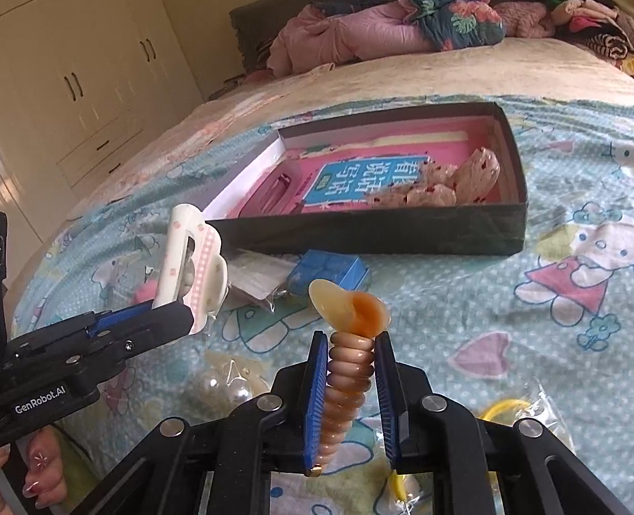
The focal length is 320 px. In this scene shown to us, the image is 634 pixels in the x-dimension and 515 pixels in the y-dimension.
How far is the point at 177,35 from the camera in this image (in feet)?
7.40

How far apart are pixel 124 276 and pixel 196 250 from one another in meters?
0.25

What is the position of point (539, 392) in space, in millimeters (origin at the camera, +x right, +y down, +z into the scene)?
(104, 65, 115)

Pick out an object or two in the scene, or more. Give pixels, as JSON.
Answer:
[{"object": "orange spiral hair tie", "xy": [347, 379]}, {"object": "small blue case", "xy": [327, 275]}, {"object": "bed", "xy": [612, 140]}]

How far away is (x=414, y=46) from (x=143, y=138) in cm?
215.9

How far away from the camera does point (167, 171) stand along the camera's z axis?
0.67m

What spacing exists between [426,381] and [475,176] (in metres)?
0.16

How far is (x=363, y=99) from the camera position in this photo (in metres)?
0.56

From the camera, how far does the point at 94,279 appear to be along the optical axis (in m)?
0.38

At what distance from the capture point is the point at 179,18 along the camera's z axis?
212.6 cm

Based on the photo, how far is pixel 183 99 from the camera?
250.4 centimetres

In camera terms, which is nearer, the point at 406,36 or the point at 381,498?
the point at 381,498

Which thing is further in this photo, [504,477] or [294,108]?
[294,108]

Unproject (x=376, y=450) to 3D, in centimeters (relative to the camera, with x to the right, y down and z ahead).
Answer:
(2.6, 9.0, 12.8)

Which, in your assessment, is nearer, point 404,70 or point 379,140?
point 379,140

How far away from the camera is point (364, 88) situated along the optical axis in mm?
645

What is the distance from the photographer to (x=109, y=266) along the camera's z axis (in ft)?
1.24

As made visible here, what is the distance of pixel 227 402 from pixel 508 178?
26.0 cm
